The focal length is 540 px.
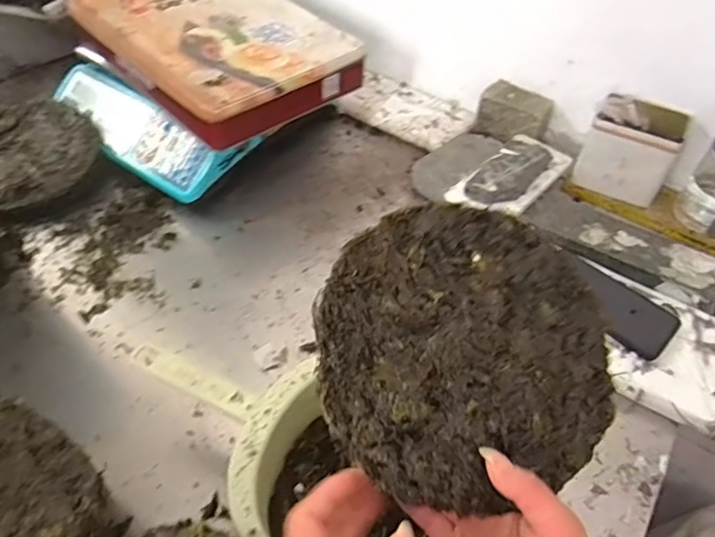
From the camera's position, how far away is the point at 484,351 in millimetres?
338

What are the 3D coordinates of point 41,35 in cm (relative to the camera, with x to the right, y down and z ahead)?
(-57.8, -42.6, 100.3)

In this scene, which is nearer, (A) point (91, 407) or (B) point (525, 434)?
(B) point (525, 434)

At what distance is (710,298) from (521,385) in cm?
46.4

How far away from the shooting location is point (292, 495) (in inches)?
19.47

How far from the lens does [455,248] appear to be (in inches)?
14.15

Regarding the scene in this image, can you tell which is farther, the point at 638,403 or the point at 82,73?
the point at 82,73

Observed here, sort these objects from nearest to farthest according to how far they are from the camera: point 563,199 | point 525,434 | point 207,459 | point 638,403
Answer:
point 525,434, point 207,459, point 638,403, point 563,199

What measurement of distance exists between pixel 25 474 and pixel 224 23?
66.9cm

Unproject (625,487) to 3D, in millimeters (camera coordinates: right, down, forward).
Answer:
(272, 221, 532)

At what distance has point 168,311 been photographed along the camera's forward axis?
658 millimetres

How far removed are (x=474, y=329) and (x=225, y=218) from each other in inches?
20.71

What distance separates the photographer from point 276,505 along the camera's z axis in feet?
1.603

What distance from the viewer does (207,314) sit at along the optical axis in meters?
0.660

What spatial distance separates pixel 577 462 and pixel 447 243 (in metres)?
0.161

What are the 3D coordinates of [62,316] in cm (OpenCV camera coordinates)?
(-35.3, 5.7, 64.8)

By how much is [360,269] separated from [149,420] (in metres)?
0.357

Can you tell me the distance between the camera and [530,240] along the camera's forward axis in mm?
374

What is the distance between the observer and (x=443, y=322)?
0.337 meters

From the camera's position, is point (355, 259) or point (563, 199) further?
point (563, 199)

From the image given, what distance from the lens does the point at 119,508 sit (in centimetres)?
49.7

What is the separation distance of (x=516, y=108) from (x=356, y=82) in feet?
0.823

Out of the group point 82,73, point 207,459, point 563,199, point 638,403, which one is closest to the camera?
point 207,459
